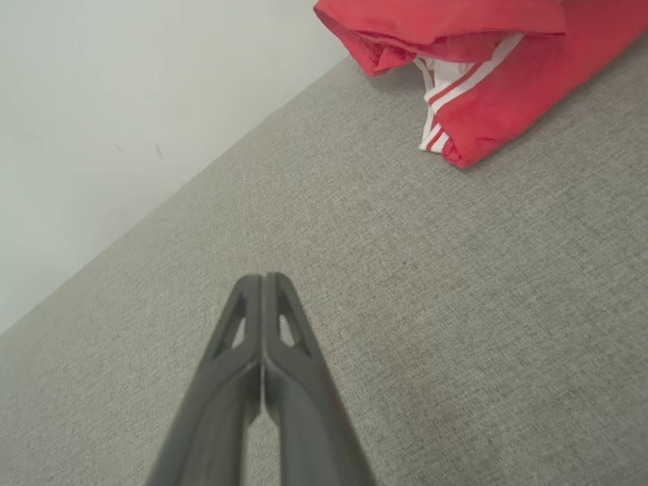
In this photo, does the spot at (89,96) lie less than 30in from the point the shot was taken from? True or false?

True.

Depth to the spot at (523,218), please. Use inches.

Roughly 7in.

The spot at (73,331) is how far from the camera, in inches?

Roughly 14in.

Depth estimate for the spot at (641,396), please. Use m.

Roughly 0.13m.

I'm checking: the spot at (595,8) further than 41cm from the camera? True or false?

False.

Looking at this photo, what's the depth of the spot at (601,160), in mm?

Roughly 189mm.

